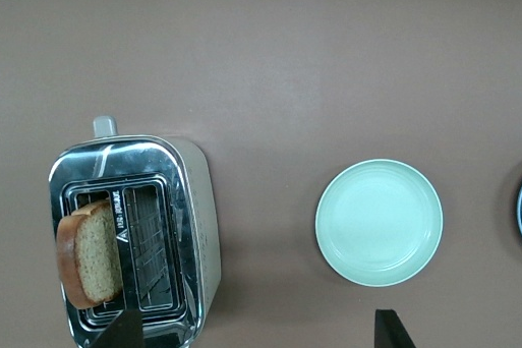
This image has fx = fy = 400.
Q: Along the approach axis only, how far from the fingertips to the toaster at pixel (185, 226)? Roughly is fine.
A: around 27 centimeters
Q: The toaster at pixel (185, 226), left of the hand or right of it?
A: left
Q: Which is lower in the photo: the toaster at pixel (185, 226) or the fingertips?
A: the fingertips
